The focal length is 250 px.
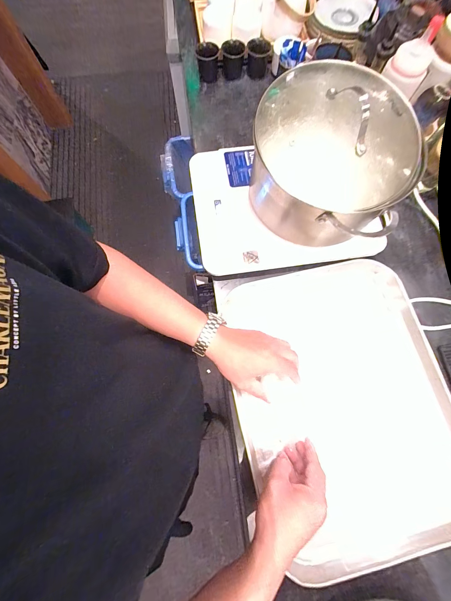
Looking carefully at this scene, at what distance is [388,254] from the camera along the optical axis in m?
0.513

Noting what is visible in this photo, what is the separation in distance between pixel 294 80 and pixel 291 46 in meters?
0.256

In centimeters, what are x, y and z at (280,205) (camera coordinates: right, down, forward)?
(9.1, -15.8, 41.0)

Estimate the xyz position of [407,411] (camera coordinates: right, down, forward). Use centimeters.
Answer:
(32.9, 20.0, 44.6)

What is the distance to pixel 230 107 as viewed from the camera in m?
0.624

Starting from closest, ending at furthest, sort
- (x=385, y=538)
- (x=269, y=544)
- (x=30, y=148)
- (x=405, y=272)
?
(x=269, y=544)
(x=385, y=538)
(x=405, y=272)
(x=30, y=148)

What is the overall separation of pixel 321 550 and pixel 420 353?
362mm

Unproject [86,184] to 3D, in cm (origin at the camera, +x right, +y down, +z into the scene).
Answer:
(-98.6, -82.5, 174.8)

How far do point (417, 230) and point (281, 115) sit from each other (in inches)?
14.98

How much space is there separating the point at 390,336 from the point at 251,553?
1.329ft

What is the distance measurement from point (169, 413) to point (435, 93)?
0.766 metres

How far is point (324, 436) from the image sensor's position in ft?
1.554

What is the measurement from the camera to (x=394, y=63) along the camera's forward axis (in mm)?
451

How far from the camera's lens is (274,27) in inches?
23.80

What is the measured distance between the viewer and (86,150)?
5.616 feet

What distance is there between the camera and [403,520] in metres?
0.386

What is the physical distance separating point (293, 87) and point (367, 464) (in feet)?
2.144

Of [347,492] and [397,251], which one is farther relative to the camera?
[397,251]

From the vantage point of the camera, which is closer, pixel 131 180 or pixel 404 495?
pixel 404 495

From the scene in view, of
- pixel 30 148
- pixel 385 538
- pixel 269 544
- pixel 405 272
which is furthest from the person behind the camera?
pixel 30 148

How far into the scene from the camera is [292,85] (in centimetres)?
40.1

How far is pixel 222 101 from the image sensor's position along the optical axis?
61.9 centimetres

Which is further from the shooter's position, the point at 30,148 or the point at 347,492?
the point at 30,148
